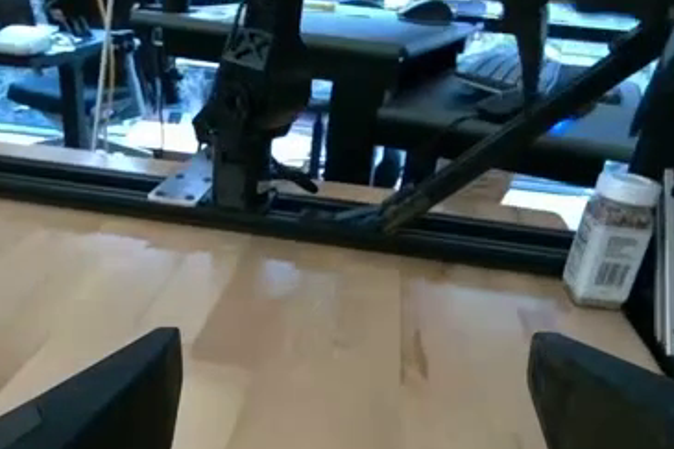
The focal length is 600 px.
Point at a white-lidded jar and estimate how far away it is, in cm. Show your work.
Pixel: (615, 230)
Edges: (588, 303), (635, 177)
Apparent span = sqrt((635 - 588)^2 + (303 - 177)^2) = 134 px
Actual span ≈ 10.8 cm
Distance from the camera = focal length * actual span / apparent span = 600 * 10.8 / 134 = 48.4 cm
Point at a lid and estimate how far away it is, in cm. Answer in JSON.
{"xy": [626, 189], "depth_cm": 45.9}
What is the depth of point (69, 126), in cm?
231.1
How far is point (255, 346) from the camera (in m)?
0.414
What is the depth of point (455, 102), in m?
0.903
